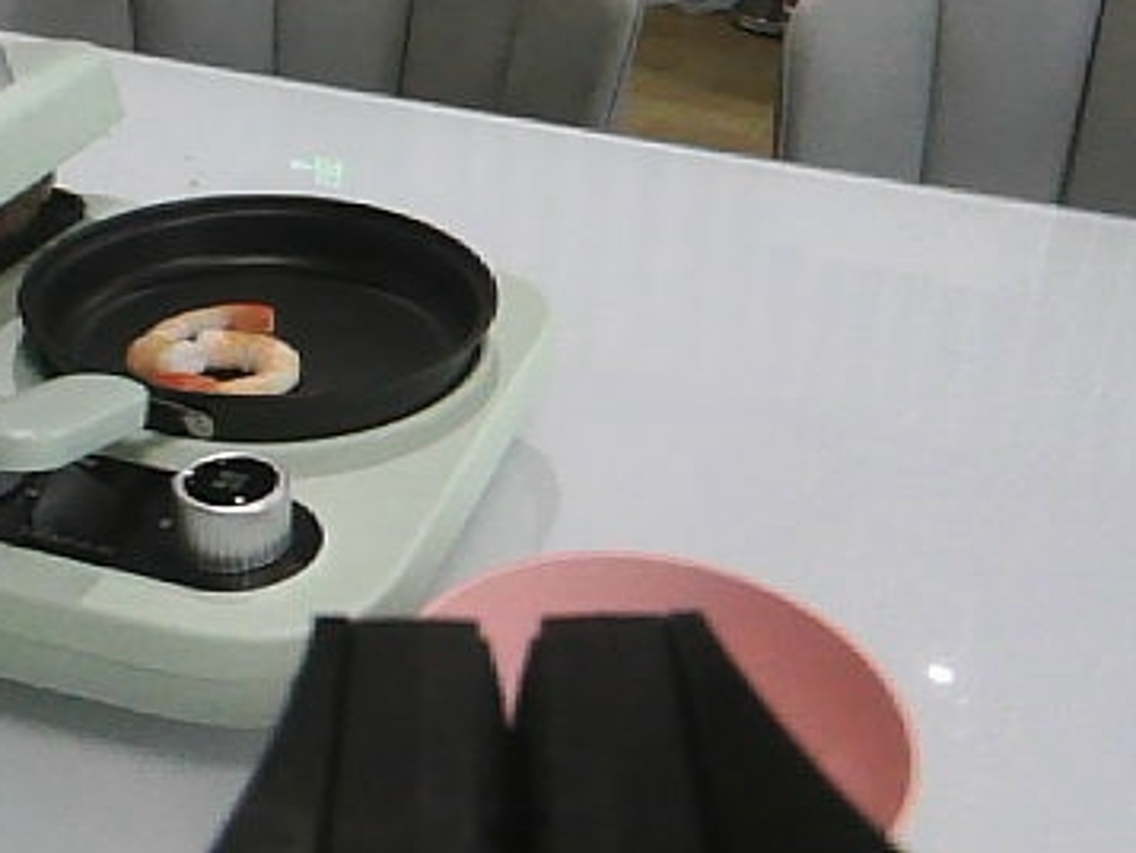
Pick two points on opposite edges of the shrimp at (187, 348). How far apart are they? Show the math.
Physical size ≈ 5.5 cm
Endpoints: (128, 348), (291, 348)
Size in pixels = 291 - 128 = 163 px
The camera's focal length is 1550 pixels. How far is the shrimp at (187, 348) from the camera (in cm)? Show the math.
Depth = focal length * physical size / size in pixels = 1550 * 5.5 / 163 = 52.3 cm
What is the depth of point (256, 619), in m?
0.412
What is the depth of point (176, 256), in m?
0.600
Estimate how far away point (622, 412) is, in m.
0.638
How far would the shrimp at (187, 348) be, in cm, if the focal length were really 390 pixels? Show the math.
Depth = focal length * physical size / size in pixels = 390 * 5.5 / 163 = 13.2 cm
